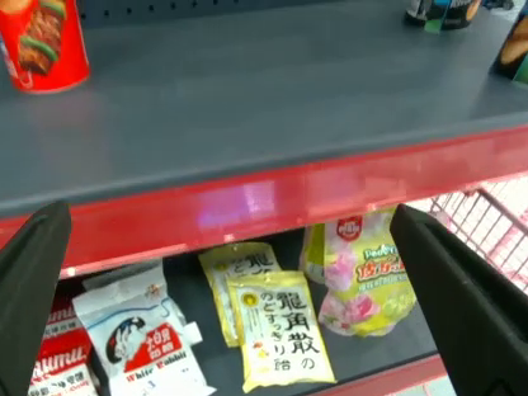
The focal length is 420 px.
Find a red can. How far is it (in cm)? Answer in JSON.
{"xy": [38, 31], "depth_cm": 31.4}
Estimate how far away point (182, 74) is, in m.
0.366
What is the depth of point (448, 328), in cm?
10.0
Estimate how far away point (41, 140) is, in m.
0.291
